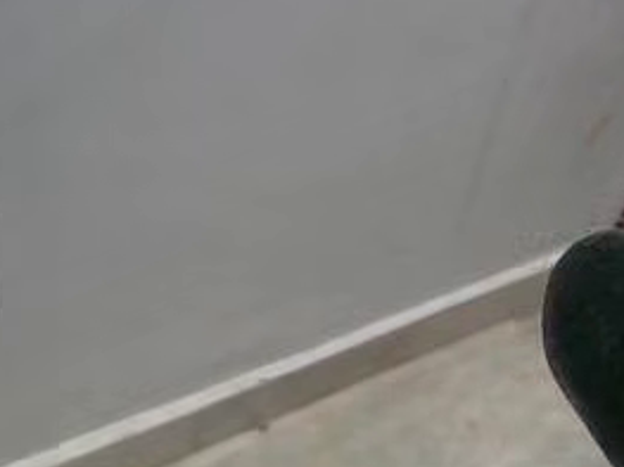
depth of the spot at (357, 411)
109.4 centimetres.
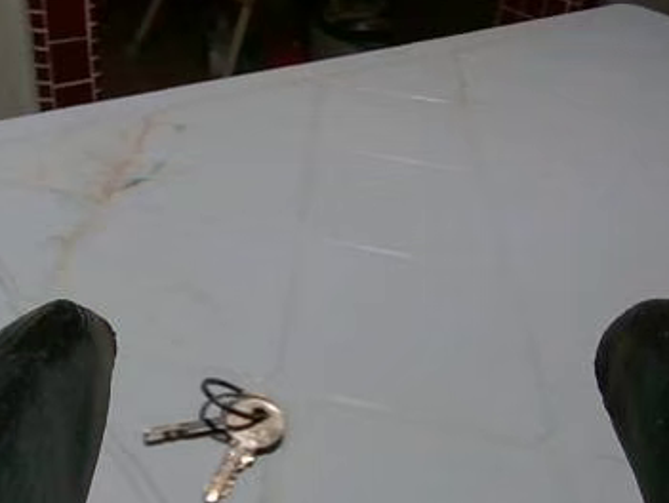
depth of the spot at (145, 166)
46.5 centimetres.
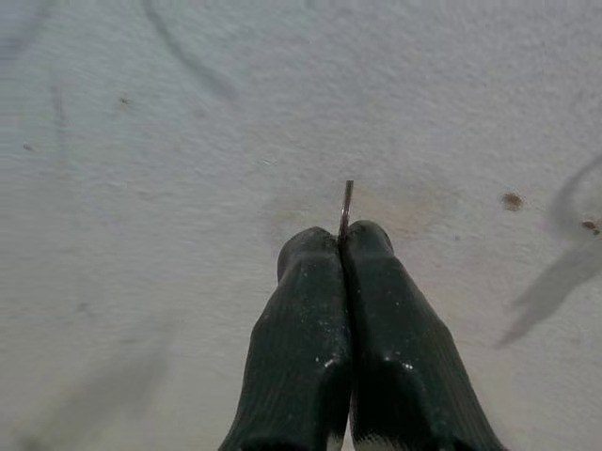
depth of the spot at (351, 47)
12.0 centimetres.
